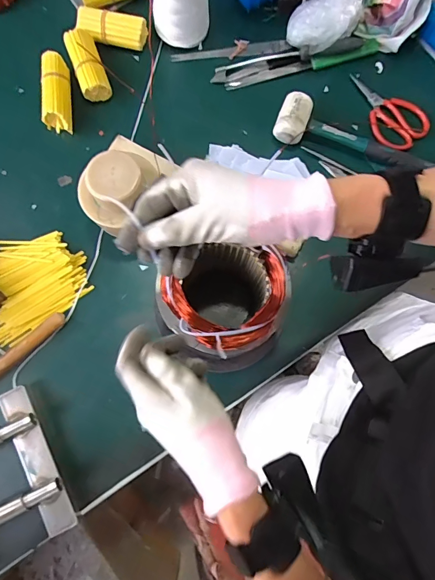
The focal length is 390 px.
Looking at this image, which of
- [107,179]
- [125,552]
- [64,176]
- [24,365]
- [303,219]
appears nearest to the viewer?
[303,219]

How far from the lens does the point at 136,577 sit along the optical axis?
2.708ft

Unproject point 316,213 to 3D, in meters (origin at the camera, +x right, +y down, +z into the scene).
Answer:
(0.069, -0.054, 0.276)

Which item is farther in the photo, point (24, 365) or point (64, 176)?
point (64, 176)

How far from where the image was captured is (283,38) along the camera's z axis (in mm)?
679

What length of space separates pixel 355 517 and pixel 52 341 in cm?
44.9

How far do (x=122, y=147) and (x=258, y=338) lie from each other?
37.1 centimetres

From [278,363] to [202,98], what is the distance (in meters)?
0.458

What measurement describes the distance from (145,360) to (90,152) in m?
0.447

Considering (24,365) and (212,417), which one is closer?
(212,417)

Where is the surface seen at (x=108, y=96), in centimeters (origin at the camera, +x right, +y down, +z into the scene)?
(-17.8, -31.7, 64.1)

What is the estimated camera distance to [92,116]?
0.643m

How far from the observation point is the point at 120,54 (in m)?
0.656

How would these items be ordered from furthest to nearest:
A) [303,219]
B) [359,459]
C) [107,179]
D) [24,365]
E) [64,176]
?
[64,176]
[24,365]
[107,179]
[359,459]
[303,219]

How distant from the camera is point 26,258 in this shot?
1.935 ft

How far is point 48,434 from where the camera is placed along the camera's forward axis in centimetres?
54.0

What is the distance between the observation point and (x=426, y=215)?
0.938 feet

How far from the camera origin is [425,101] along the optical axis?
0.661 m

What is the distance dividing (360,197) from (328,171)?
1.270 feet

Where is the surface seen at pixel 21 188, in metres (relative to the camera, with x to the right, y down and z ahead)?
(-0.312, -0.161, 0.624)

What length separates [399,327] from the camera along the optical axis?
1.442 ft

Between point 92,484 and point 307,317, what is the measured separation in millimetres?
386

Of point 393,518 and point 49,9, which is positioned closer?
point 393,518
